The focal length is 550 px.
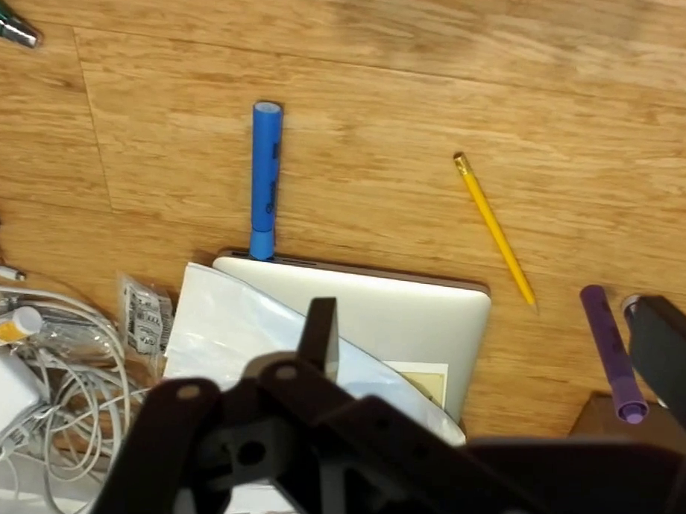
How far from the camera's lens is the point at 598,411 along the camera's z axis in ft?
1.458

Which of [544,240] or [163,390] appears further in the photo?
[544,240]

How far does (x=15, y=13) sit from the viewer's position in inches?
14.02

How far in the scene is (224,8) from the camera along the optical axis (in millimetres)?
334

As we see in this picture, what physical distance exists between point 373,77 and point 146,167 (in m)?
0.179

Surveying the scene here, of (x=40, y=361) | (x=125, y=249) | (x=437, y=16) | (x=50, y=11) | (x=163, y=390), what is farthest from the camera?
(x=40, y=361)

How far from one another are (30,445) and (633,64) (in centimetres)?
63.5

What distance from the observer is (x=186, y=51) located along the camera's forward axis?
353 millimetres

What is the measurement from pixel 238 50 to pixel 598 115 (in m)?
0.229

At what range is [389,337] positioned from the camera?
443 millimetres

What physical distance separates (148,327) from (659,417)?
1.426ft

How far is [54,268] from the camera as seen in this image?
1.561 feet

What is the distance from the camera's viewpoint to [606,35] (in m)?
0.307

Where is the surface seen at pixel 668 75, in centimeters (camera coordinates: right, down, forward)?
(19.4, -10.8, 31.3)

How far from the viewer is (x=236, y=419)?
0.112 m

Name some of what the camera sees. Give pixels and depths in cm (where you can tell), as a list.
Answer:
- silver laptop (415, 307): 42.3 cm
- blue marker (266, 173): 37.9 cm
- pale cylinder (631, 305)
- purple marker (605, 339): 35.7 cm
- brown box (598, 418): 44.1 cm

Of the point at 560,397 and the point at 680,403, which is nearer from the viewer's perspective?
the point at 680,403

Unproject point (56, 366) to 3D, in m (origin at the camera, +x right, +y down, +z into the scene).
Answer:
(-0.256, 0.099, 0.510)
